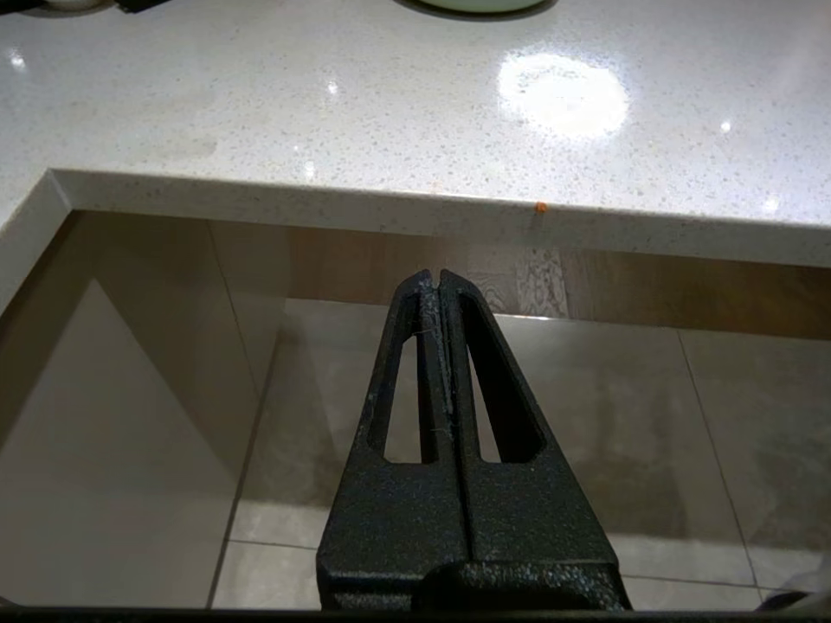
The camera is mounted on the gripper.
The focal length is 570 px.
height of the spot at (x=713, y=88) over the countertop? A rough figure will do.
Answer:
Its height is 0 cm.
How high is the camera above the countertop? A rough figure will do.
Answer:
It's 25 cm up.
